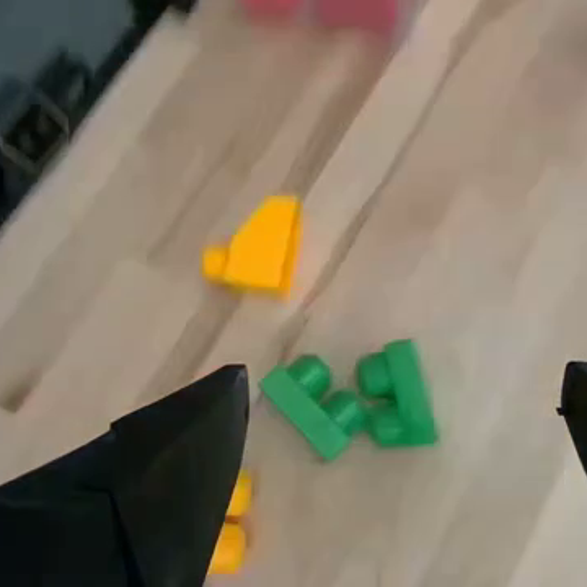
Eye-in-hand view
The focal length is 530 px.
gripper pushed 380 millimetres where it points... still short of the small yellow block seen at [251, 263]? True or false?
False.
how far sideways is the small yellow block seen at [251, 263] from the tool tip
79 millimetres left.
